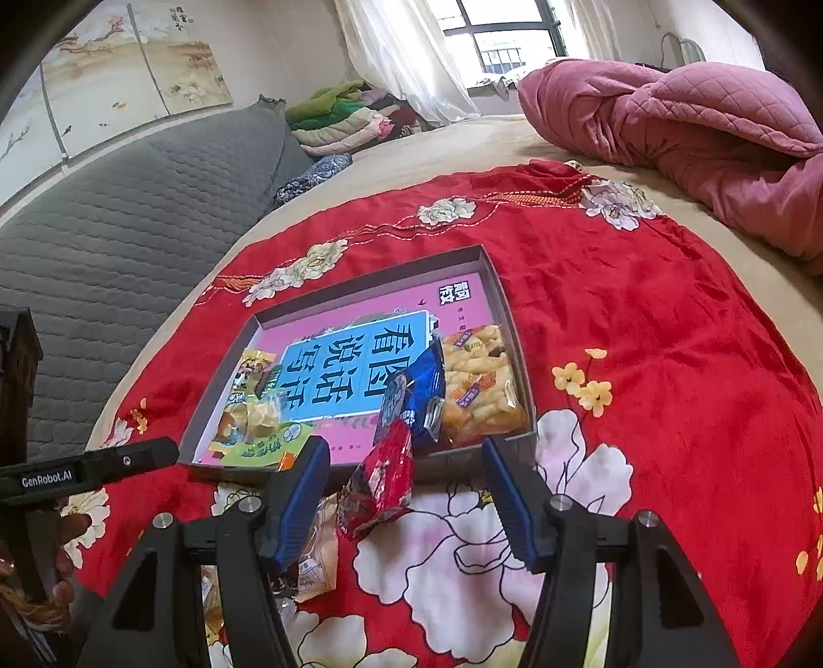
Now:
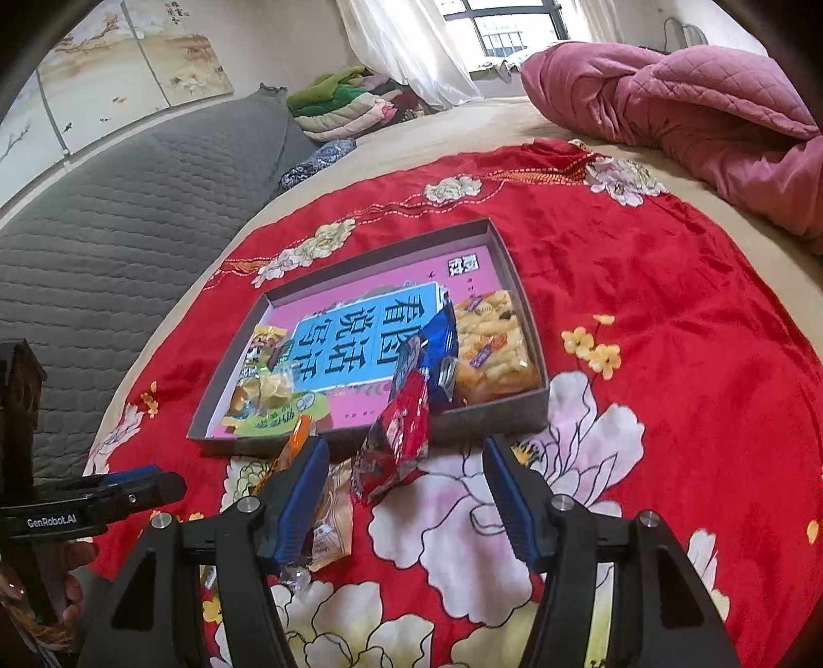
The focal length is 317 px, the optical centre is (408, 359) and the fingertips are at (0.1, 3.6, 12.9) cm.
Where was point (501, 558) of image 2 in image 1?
[483, 597]
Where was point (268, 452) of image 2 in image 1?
[255, 482]
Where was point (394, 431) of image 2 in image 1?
[376, 480]
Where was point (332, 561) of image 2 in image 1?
[317, 594]
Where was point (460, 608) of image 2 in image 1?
[442, 644]
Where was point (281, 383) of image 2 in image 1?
[267, 412]
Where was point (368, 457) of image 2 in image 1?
[352, 498]
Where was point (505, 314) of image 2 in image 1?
[495, 351]
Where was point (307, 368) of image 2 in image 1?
[295, 396]
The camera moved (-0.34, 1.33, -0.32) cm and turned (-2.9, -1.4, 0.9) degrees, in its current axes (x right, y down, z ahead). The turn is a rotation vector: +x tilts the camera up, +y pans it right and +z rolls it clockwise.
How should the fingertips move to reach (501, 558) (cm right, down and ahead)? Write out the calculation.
In image 1: (483, 597)
Lens distortion: too large to triangulate
Depth ≈ 12.9 cm
Right of the camera ≈ 4.6 cm
Down from the camera ≈ 9.8 cm
From the fingertips = (right, down, depth) - fingertips = (4.6, 9.8, 12.9) - (0.1, 3.6, 12.9) = (4.5, 6.2, 0.0) cm
Between the fingers? no
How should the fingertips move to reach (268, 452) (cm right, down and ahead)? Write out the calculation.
In image 1: (255, 482)
Lens distortion: too large to triangulate
Depth ≈ 21.9 cm
Right of the camera ≈ -10.7 cm
Down from the camera ≈ 7.2 cm
From the fingertips = (right, down, depth) - fingertips = (-10.7, 7.2, 21.9) - (0.1, 3.6, 12.9) = (-10.8, 3.6, 9.0) cm
Between the fingers? no
